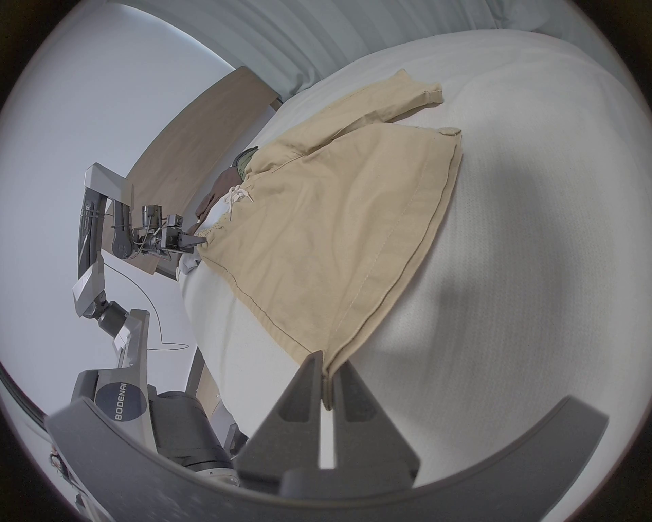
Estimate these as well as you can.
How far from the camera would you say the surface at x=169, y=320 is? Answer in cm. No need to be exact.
80 cm.
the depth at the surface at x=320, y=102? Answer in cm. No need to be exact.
46 cm.
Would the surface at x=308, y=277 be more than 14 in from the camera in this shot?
No.
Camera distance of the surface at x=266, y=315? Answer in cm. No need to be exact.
16 cm.
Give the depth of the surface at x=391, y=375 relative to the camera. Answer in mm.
92 mm.
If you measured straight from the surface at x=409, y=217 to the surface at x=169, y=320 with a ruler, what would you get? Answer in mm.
1261 mm.
